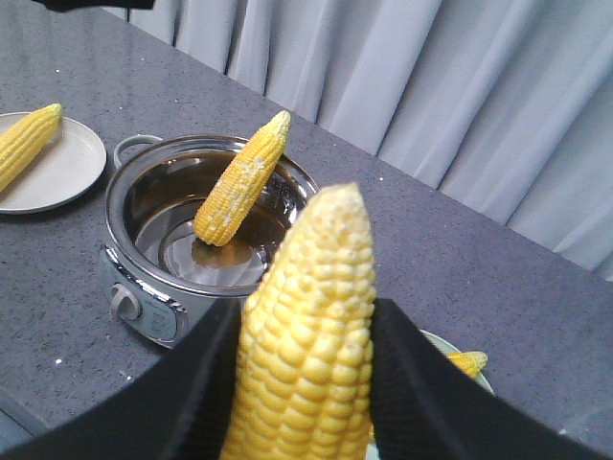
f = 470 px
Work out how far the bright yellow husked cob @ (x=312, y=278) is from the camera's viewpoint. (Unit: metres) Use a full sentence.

Judging by eye, the bright yellow husked cob @ (x=312, y=278) is 0.106 metres from the camera.

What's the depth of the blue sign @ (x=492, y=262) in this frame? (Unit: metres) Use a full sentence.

I can't answer that: there isn't a blue sign in the photo.

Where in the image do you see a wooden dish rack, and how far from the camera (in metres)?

I can't find the wooden dish rack in this picture.

